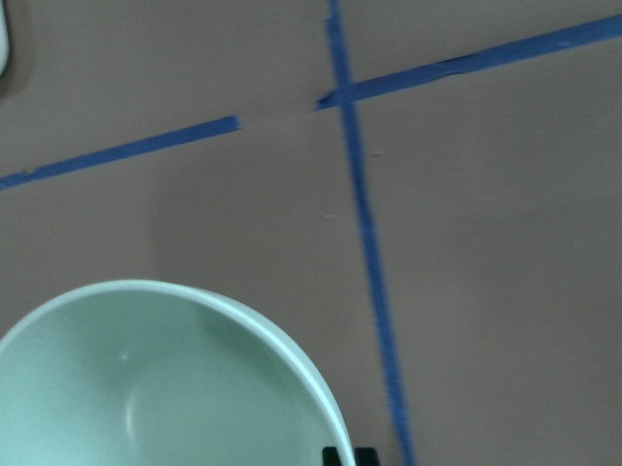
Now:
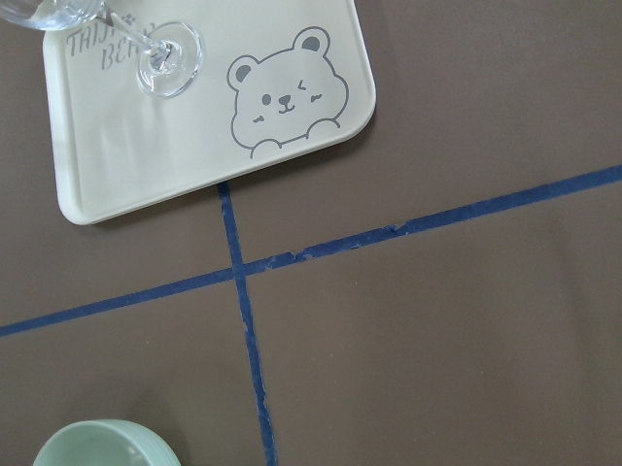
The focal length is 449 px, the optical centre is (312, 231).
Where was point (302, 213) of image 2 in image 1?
out of view
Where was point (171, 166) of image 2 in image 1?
out of view
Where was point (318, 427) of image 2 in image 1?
out of view
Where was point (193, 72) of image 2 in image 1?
out of view
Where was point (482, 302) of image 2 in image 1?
[77, 246]
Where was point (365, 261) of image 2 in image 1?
[4, 202]
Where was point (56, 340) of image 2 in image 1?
out of view
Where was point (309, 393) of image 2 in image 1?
out of view
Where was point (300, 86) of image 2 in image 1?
out of view
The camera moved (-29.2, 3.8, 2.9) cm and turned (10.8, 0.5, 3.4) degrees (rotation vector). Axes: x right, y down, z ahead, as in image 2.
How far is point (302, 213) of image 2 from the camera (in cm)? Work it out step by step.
Same point in image 1: out of view, so can't triangulate
Depth by eye ≈ 35.0 cm
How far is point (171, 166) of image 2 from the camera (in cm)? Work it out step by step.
Same point in image 1: out of view, so can't triangulate
Depth by eye ≈ 39.3 cm
